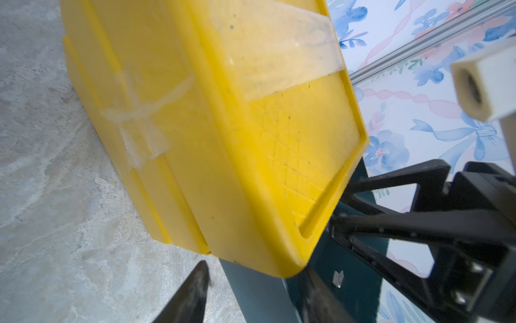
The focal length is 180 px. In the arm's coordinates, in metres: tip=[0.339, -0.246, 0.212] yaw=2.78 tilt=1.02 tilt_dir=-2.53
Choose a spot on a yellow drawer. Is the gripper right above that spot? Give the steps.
Yellow drawer: pixel (212, 86)
Where the gripper would land: (254, 266)
Error right in the picture ~ -0.049 m
Error up in the picture ~ 0.061 m
Picture right, in the arm's axes = (cos(yaw), sin(yaw)) = (cos(2.78), sin(2.78)) = (-0.935, 0.354)
Picture up, in the arm's axes = (-sin(yaw), cos(yaw)) = (-0.354, -0.935)
Move = error right * picture right + error up * picture up = -0.049 * (-0.935, 0.354) + 0.061 * (-0.354, -0.935) = (0.024, -0.074) m
Goal = tip + move = (0.339, -0.246) + (0.024, -0.074) = (0.363, -0.320) m
Distance to move = sqrt(0.024**2 + (-0.074)**2) = 0.078 m
Lined up (within 0.02 m)? 0.078 >= 0.02, so no
